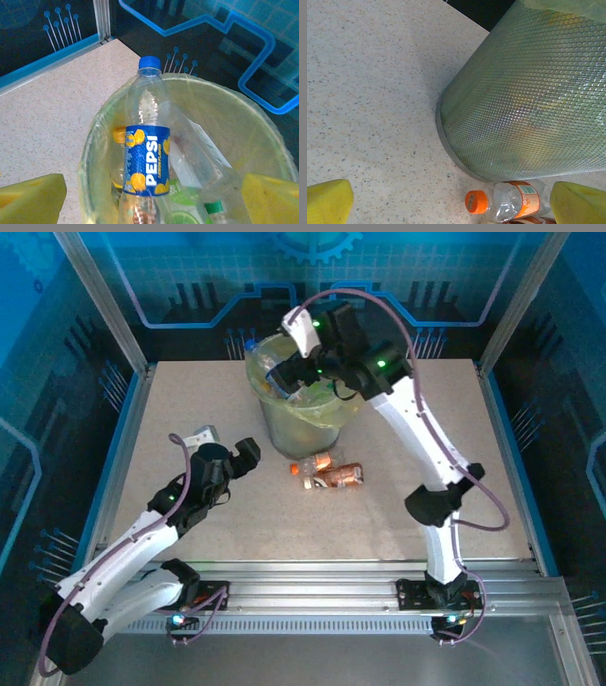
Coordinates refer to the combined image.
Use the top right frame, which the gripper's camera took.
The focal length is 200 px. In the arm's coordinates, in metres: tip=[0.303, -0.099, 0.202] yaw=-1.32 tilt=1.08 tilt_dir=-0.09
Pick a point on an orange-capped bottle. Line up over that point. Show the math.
Orange-capped bottle: at (509, 200)
Spot straight below the gripper: (365, 213)
Gap right in the image: about 0.183 m
Gap up in the image: about 0.022 m
Image right, in the arm's axes = (cos(yaw), sin(yaw)) = (cos(-1.32), sin(-1.32)) = (0.248, -0.969)
Image up, in the arm's axes = (-sin(yaw), cos(yaw)) = (0.969, 0.248)
Move = gap right * image right + gap up * image up = 0.183 * (0.248, -0.969) + 0.022 * (0.969, 0.248) = (0.067, -0.172) m
Goal = tip + move = (0.303, -0.099) + (0.067, -0.172) = (0.370, -0.271) m
Length of the move = sqrt(0.067^2 + (-0.172)^2) = 0.185 m
Lined up to begin with (within 0.02 m)? 0.185 >= 0.02, so no
